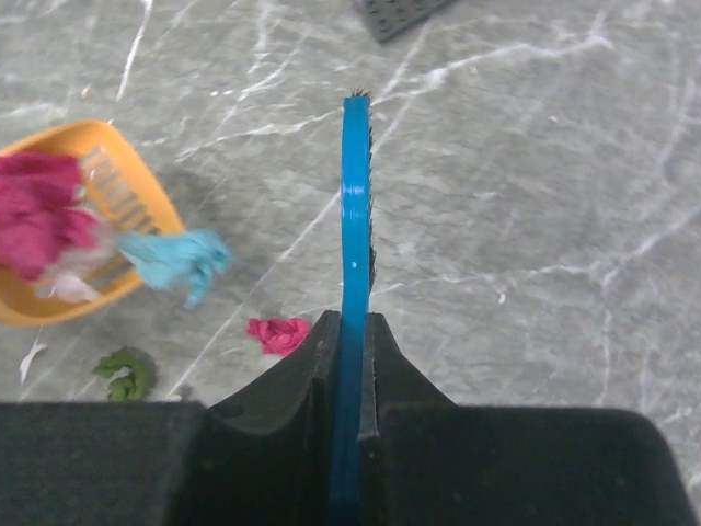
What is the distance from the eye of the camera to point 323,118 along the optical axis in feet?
1.238

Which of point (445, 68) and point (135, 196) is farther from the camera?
point (445, 68)

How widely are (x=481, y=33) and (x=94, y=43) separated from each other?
1.001ft

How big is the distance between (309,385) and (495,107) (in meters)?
0.351

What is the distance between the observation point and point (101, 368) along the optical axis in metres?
0.372

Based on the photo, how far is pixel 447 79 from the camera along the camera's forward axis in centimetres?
37.8

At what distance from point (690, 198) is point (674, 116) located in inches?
2.76

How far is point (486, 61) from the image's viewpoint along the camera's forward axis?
37.9cm

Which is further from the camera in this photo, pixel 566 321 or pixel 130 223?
pixel 566 321

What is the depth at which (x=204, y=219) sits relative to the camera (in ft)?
1.235

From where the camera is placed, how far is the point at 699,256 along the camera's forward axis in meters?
0.383

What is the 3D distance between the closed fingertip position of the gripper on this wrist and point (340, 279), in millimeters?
229

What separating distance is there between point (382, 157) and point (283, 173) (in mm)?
80

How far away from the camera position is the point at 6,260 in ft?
0.852

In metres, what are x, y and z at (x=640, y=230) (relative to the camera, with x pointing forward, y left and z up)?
(0.382, -0.241, 0.027)

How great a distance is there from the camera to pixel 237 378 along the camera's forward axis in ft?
1.240

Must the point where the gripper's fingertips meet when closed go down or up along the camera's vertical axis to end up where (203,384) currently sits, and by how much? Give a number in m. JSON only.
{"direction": "down", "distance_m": 0.077}

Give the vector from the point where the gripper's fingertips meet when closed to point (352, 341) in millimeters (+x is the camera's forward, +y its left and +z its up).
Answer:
(-35, 1, -1)

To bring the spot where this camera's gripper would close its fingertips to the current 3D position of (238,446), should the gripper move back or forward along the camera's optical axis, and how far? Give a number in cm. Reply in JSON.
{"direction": "back", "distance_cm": 11.0}

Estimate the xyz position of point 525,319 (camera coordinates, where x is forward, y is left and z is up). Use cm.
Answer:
(38.1, -14.3, -4.6)

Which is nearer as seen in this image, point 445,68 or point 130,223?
point 130,223

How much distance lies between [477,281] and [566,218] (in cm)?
9.1

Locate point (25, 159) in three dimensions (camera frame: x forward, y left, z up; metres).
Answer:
(0.268, 0.179, 0.057)

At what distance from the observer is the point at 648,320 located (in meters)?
0.383

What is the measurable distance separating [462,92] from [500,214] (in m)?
0.103
